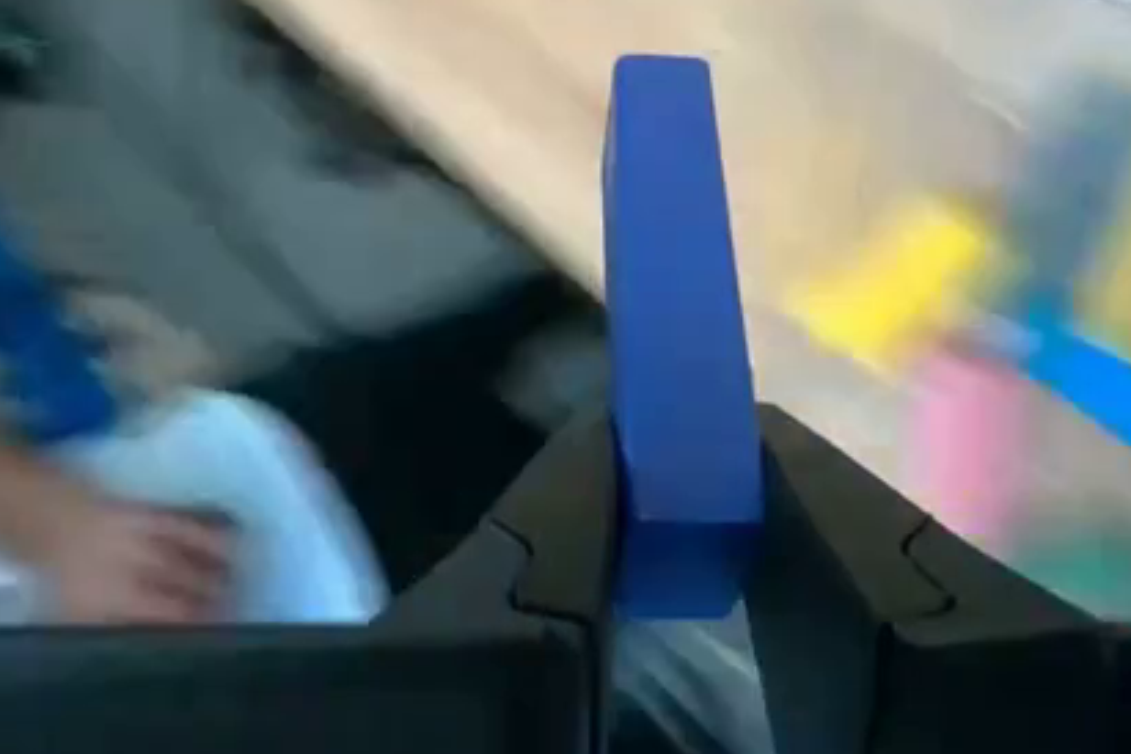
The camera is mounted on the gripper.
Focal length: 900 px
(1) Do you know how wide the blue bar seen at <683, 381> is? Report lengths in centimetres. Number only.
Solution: 1.5
